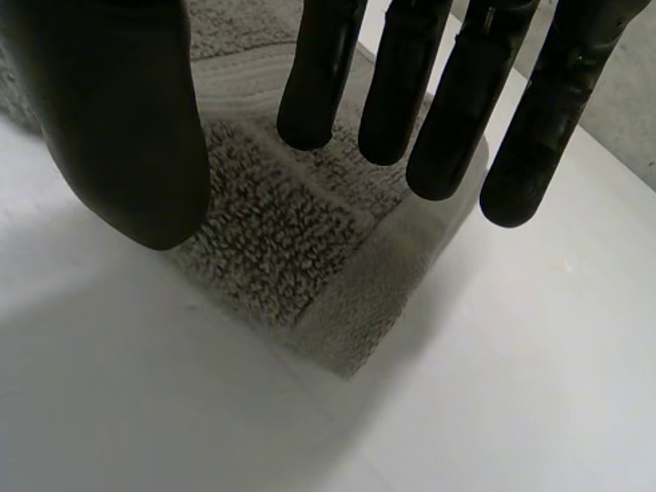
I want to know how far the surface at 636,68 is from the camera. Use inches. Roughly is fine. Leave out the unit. 20
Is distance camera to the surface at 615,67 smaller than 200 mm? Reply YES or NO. NO
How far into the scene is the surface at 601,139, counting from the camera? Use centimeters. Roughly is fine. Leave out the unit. 56
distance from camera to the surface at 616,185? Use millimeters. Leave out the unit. 482
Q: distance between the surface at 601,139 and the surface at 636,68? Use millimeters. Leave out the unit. 78
